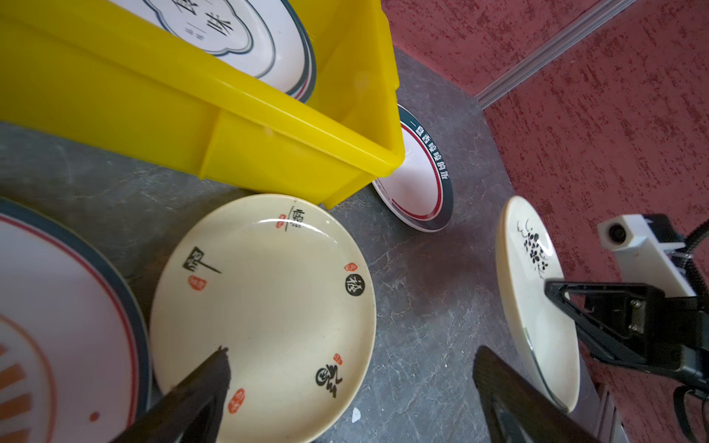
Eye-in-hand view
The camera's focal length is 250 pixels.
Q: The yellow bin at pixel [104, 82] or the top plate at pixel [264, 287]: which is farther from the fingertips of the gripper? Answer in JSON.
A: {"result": "yellow bin"}
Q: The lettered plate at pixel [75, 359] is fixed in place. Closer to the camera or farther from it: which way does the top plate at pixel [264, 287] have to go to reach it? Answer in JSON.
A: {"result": "closer"}
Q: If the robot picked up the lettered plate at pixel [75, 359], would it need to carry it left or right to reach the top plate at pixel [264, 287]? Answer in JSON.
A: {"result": "right"}
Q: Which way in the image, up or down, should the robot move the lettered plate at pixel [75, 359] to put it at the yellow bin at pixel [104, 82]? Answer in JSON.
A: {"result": "up"}
